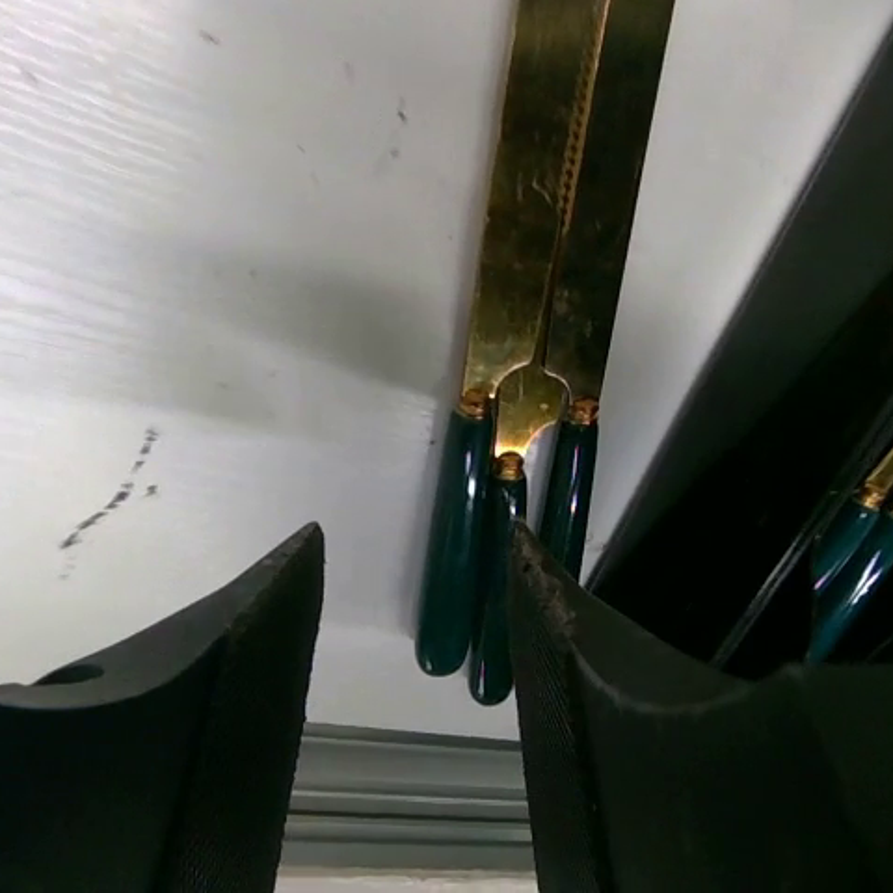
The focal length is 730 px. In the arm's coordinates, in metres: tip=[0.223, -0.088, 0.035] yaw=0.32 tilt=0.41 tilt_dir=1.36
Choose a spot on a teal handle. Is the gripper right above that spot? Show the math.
Teal handle: at (454, 534)
Where the gripper would land: (388, 458)
Gap right in the picture: about 0.015 m
Gap up in the picture: about -0.019 m
Picture right, in the arm's axes = (cos(yaw), sin(yaw)) = (cos(0.32), sin(0.32)) = (0.949, 0.315)
Picture up, in the arm's axes = (-sin(yaw), cos(yaw)) = (-0.315, 0.949)
Move = gap right * picture right + gap up * picture up = 0.015 * (0.949, 0.315) + (-0.019) * (-0.315, 0.949) = (0.020, -0.013) m
Target = tip + move = (0.223, -0.088) + (0.020, -0.013) = (0.243, -0.101) m
Distance to move = sqrt(0.020^2 + (-0.013)^2) = 0.024 m
Lined up (within 0.02 m)? 0.024 >= 0.02, so no
